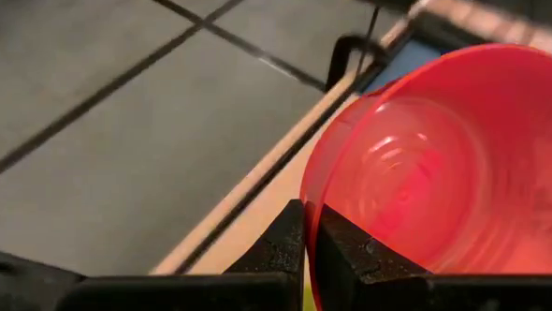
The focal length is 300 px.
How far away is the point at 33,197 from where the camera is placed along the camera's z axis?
126.9 cm

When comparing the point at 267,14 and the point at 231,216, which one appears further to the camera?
the point at 267,14

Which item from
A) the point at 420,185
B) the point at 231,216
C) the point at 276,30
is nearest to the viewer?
the point at 420,185

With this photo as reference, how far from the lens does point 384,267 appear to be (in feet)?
0.198

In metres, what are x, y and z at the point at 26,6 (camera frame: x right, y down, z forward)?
(-1.563, -0.935, 1.914)

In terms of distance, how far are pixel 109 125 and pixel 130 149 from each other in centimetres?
19.2

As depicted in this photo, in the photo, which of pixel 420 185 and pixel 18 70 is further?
pixel 18 70

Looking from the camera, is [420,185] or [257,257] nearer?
[257,257]

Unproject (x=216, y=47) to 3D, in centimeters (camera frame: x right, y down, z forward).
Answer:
(-34.4, -62.5, 176.6)

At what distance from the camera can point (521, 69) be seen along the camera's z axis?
0.112 metres

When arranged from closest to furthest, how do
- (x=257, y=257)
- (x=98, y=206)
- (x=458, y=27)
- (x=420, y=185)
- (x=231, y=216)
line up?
(x=257, y=257)
(x=420, y=185)
(x=231, y=216)
(x=458, y=27)
(x=98, y=206)

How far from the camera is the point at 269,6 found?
1965 mm

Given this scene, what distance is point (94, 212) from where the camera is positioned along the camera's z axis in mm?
1234

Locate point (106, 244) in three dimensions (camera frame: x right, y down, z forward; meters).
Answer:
(-0.659, 0.347, 1.167)

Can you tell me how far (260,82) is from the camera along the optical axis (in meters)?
1.613

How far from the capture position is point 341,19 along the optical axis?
74.53 inches

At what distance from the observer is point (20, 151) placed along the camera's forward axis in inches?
53.97

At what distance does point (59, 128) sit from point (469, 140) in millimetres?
1740

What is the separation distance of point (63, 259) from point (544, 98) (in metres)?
1.432

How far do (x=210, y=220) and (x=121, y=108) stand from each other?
4.556ft

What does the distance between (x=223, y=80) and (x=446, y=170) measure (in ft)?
5.191

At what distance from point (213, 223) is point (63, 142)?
1.411m

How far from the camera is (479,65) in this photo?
11.1 centimetres
